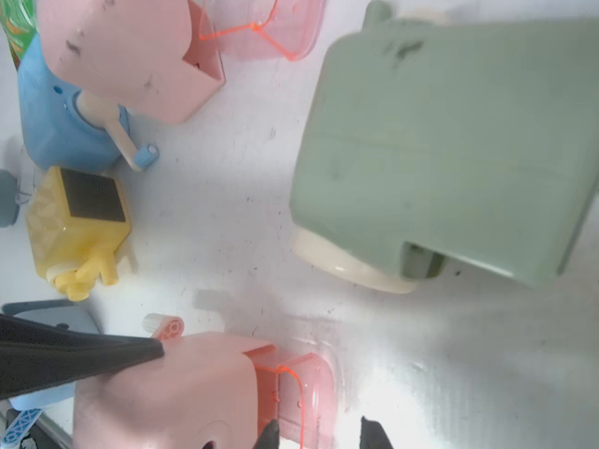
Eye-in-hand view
[INFO] the yellow sharpener at (77, 226) horizontal side vs hand: Left.
[INFO] remaining stroke from fingertips to the yellow sharpener at (77, 226): 0.14 m.
